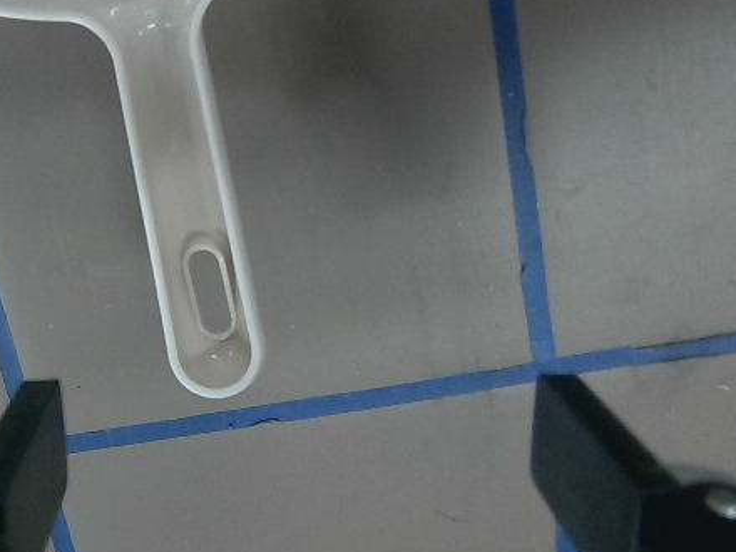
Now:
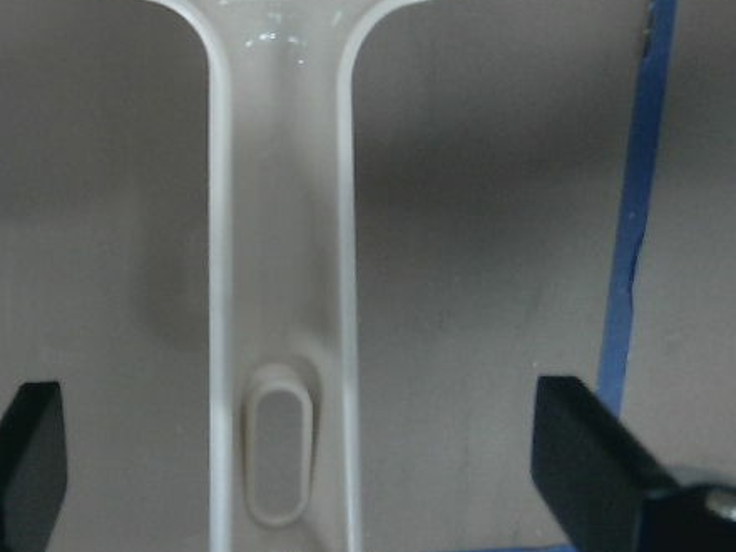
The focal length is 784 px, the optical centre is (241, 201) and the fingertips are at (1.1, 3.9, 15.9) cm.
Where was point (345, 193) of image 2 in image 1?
[209, 123]
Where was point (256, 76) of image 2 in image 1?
[148, 55]
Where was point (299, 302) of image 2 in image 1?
[202, 196]
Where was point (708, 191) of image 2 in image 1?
[571, 64]
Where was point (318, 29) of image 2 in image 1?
[179, 14]
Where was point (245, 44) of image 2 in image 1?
[137, 35]
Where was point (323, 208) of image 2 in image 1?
[200, 136]
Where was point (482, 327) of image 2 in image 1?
[409, 201]
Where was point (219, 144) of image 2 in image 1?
[126, 110]
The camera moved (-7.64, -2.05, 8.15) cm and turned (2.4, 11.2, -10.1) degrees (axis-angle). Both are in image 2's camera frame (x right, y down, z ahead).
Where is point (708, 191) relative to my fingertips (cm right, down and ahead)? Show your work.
In image 1: (571, 64)
Lens distortion: small
Corrected for the turn = (571, 64) rotated by (-2.4, -11.2, 10.1) degrees = (416, 148)
Disparity in x = 416 − 708 = -292 px
Pixels from centre = 416 − 241 = 175 px
Depth = (focal length × move right − pixels from centre × move ahead) / disparity = (784 × (-7.64) − 175 × 8.15) / (-292) = (-5989.76 − 1426.25) / (-292) = -7416.01 / (-292) = 25.4 cm
Right of the camera = (x − centre x) × depth / focal length = (708 − 241) × 25.4 / 784 = 15.1 cm
Down from the camera = (y − centre y) × depth / focal length = (191 − 201) × 25.4 / 784 = -0.3 cm
Offset = (right, down, depth) − fingertips = (15.1, -0.3, 25.4) − (1.1, 3.9, 15.9) = (14.0, -4.2, 9.5) cm
Would closing now pinch that exact spot? no
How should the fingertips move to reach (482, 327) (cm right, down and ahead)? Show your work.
In image 1: (409, 201)
Lens distortion: small
Corrected for the turn = (409, 201) rotated by (-2.4, -11.2, 10.1) degrees = (249, 249)
Disparity in x = 249 − 482 = -233 px
Pixels from centre = 249 − 241 = 8 px
Depth = (focal length × move right − pixels from centre × move ahead) / disparity = (784 × (-7.64) − 8 × 8.15) / (-233) = (-5989.76 − 65.2) / (-233) = -6054.96 / (-233) = 26.0 cm
Right of the camera = (x − centre x) × depth / focal length = (482 − 241) × 26.0 / 784 = 8.0 cm
Down from the camera = (y − centre y) × depth / focal length = (327 − 201) × 26.0 / 784 = 4.2 cm
Offset = (right, down, depth) − fingertips = (8.0, 4.2, 26.0) − (1.1, 3.9, 15.9) = (6.9, 0.3, 10.1) cm
Would closing now pinch that exact spot? no
